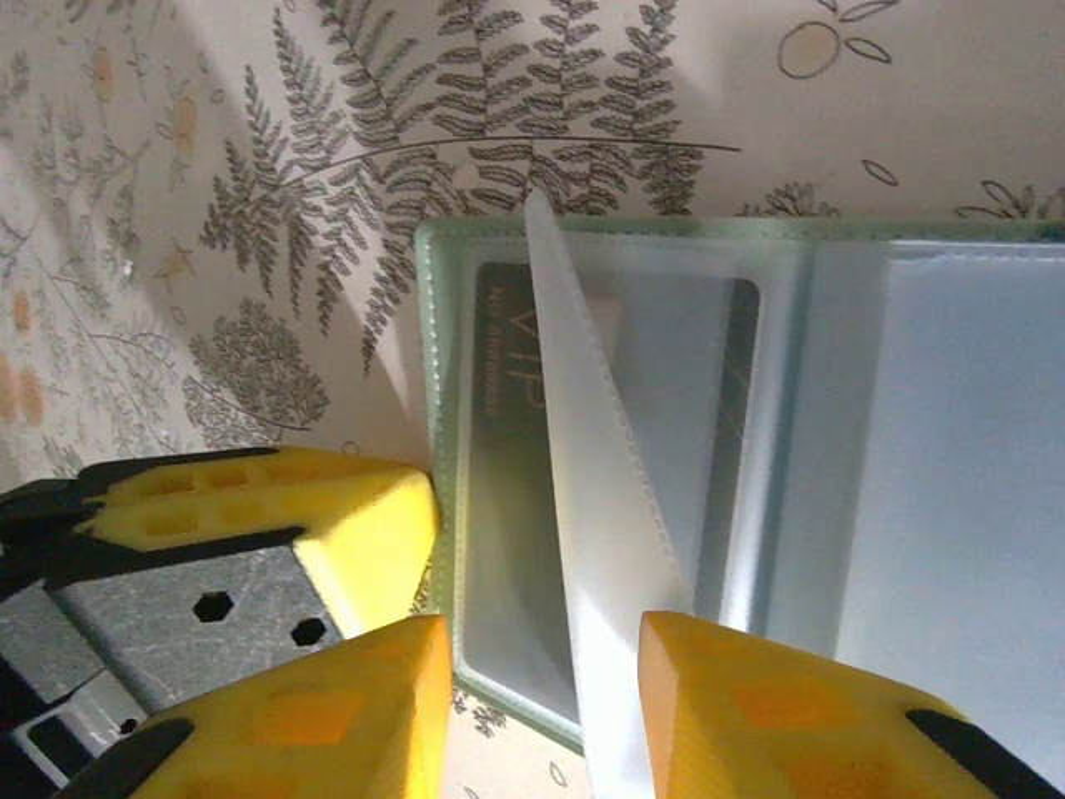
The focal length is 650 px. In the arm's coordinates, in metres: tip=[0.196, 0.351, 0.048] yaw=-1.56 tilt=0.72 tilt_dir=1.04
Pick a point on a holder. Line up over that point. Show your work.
Holder: pixel (436, 383)
Spot straight below the gripper: (613, 603)
Error right in the picture ≈ -0.050 m
Error up in the picture ≈ 0.035 m
Picture right, in the arm's axes = (cos(yaw), sin(yaw)) = (cos(-1.56), sin(-1.56)) = (0.011, -1.000)
Picture up, in the arm's axes = (-sin(yaw), cos(yaw)) = (1.000, 0.011)
Move = error right * picture right + error up * picture up = -0.050 * (0.011, -1.000) + 0.035 * (1.000, 0.011) = (0.034, 0.050) m
New position = tip + move = (0.196, 0.351) + (0.034, 0.050) = (0.230, 0.401) m
Distance to move = sqrt(0.034^2 + 0.050^2) = 0.060 m
Lined up to begin with (within 0.02 m)? 0.060 >= 0.02, so no
